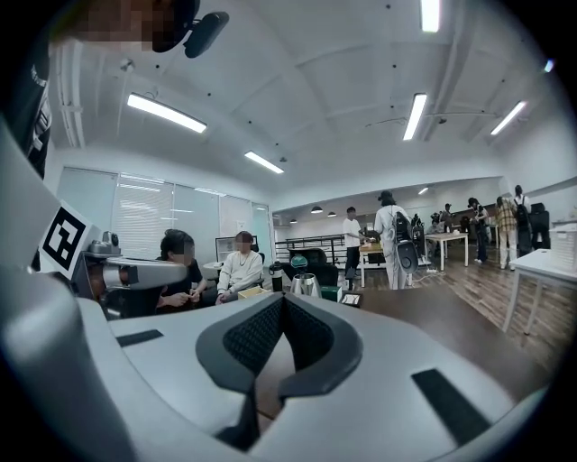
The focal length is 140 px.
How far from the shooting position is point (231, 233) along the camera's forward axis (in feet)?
11.244

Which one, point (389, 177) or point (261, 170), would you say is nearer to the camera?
point (389, 177)

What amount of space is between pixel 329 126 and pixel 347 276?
3467 mm

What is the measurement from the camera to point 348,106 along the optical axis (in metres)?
2.224

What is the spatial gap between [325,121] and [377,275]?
3.937 metres

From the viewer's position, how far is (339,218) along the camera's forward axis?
5.661 metres

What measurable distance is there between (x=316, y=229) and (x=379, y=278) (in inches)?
145.54

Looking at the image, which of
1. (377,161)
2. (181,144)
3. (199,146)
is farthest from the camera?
(377,161)

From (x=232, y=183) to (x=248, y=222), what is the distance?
1231 millimetres

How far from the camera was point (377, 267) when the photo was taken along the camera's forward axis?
11.020ft

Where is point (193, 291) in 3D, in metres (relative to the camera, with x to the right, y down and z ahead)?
(-0.762, 0.513, 0.933)

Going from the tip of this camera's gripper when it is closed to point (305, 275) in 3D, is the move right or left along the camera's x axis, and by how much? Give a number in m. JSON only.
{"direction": "right", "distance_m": 0.094}

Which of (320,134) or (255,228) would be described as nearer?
(320,134)

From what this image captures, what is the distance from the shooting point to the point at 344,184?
378.9 cm

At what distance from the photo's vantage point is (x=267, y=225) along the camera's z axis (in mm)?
4764

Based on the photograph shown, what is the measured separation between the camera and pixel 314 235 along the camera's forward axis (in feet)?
19.887

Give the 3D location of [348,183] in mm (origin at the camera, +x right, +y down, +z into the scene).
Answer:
(1845, -1334, 3736)

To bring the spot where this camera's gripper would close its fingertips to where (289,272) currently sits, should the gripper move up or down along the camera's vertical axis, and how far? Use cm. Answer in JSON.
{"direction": "down", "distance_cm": 35.5}

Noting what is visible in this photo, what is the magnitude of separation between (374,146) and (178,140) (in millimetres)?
5265

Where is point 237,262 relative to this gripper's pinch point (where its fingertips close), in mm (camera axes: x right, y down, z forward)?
(-570, 346, 1430)

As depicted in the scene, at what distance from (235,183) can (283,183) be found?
177.8 cm

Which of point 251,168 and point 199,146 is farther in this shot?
point 251,168

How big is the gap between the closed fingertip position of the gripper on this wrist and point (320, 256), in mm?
977

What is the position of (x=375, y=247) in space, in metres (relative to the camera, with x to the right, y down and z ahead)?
(1.818, 0.392, 2.477)

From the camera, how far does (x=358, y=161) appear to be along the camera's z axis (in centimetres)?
358.0

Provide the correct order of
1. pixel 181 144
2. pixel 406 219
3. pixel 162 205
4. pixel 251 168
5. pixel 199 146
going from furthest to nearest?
1. pixel 251 168
2. pixel 199 146
3. pixel 181 144
4. pixel 162 205
5. pixel 406 219

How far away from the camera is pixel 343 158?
3815 millimetres
